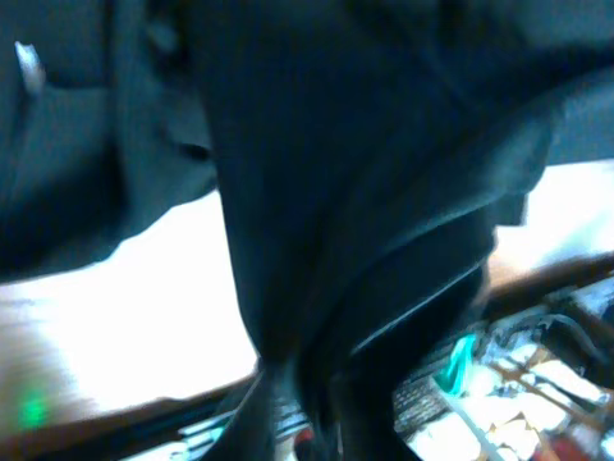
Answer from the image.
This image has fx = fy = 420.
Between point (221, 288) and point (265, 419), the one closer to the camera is point (265, 419).
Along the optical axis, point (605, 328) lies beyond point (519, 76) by 14.6 centimetres.
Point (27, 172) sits 18.3 centimetres from the camera.
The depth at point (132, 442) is 29.8 centimetres.
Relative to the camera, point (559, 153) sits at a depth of 34.0 centimetres.
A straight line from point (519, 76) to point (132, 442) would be 36.5 centimetres long.
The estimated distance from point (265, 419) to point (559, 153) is 35.6 centimetres.
